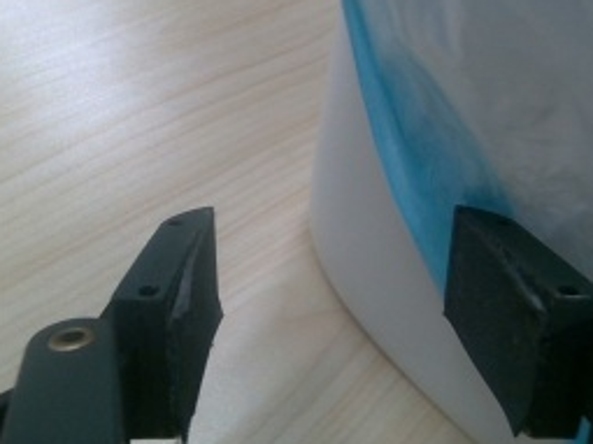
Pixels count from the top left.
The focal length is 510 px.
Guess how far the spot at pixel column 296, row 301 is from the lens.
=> 0.187 metres.
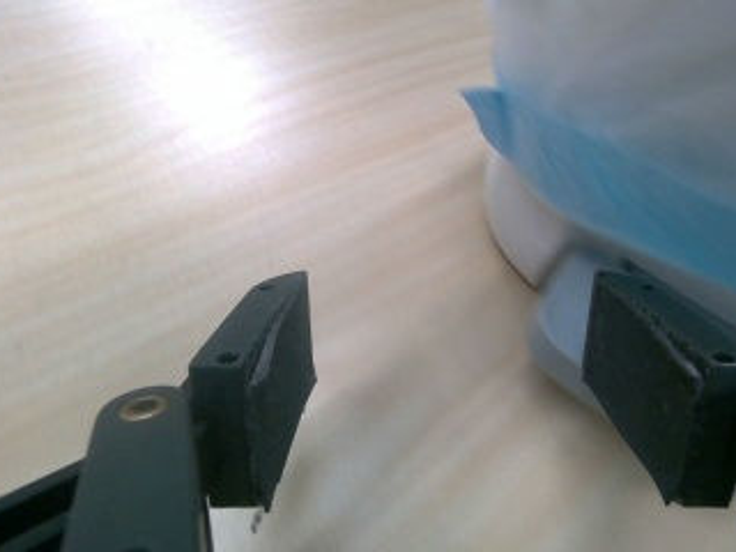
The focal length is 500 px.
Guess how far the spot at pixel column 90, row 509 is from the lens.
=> 0.053 metres.
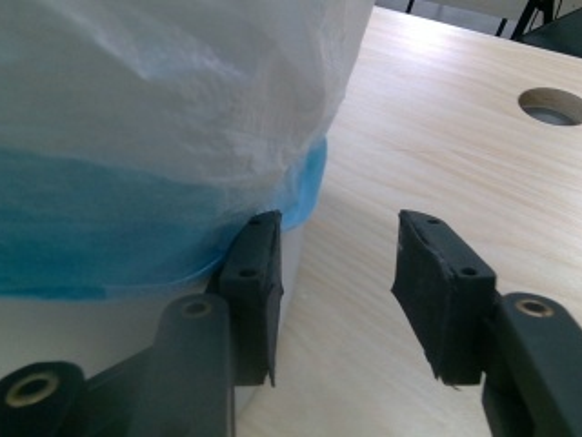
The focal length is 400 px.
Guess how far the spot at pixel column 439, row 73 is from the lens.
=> 0.322 metres.
